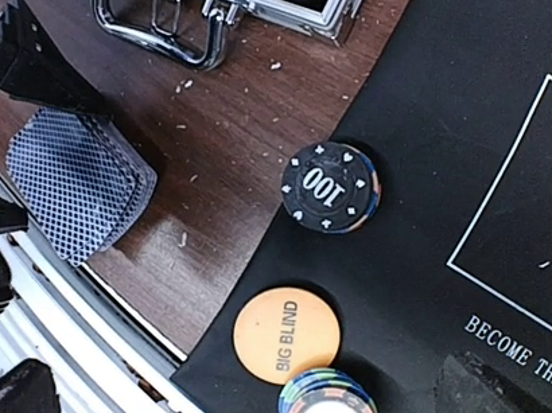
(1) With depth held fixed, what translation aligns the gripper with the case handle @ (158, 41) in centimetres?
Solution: left 5cm; up 4cm
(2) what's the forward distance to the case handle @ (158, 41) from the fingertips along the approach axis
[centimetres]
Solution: 19cm
